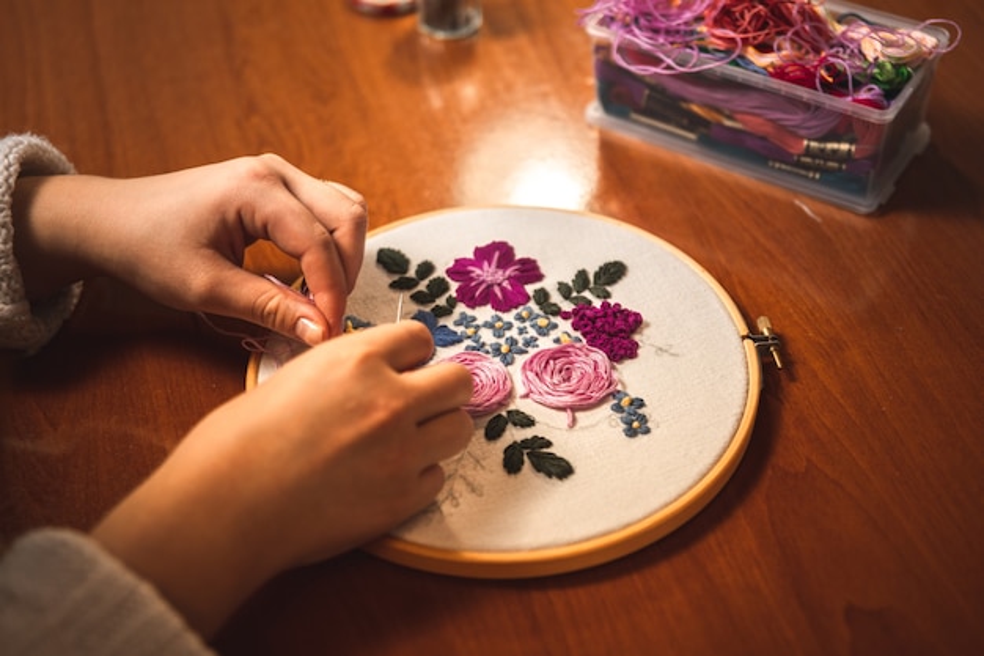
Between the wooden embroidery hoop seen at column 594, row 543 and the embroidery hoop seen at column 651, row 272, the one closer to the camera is the wooden embroidery hoop.
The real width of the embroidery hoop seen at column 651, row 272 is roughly 0.203 meters.
